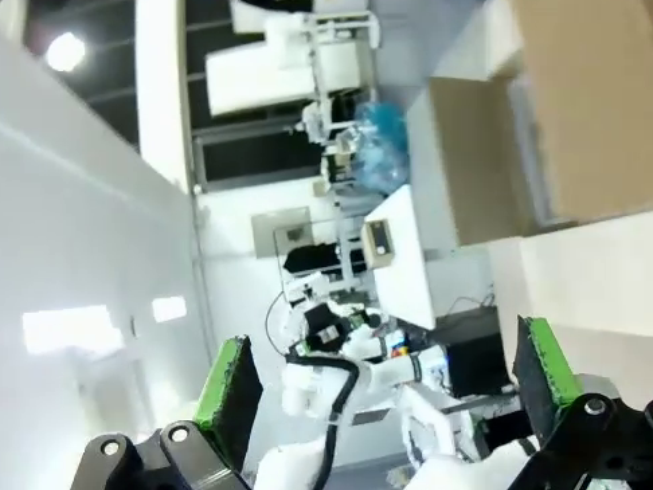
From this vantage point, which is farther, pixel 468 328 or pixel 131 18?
pixel 131 18

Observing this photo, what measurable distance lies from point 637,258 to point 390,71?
3923 mm

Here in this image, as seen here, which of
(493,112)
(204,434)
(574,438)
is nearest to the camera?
(574,438)

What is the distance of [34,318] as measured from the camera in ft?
6.939

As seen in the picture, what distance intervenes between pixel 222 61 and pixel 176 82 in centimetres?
53.9

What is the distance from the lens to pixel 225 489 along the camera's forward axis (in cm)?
8.8

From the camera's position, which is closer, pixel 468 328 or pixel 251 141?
pixel 468 328

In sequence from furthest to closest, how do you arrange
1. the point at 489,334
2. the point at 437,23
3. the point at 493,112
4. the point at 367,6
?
the point at 367,6
the point at 437,23
the point at 489,334
the point at 493,112

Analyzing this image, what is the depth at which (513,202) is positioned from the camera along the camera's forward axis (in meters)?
0.686

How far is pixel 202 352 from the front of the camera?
434.1cm

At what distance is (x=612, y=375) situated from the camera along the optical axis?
63.3 cm

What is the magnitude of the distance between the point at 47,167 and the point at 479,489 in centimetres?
260.3

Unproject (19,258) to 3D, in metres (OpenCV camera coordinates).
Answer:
(-1.512, 0.080, 2.077)

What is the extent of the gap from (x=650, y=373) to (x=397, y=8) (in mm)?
3595

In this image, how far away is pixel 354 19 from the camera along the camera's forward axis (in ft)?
13.514

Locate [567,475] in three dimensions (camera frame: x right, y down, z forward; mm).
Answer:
(45, 45, 79)

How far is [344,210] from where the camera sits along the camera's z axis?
443.2cm

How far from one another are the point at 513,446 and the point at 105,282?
2.715 m

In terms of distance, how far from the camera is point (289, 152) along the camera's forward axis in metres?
4.722

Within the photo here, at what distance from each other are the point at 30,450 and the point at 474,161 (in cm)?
222.2

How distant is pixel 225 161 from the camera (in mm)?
4727

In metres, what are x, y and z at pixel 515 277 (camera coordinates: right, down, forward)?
(0.378, 0.067, 0.932)

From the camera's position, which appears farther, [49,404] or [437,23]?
[437,23]
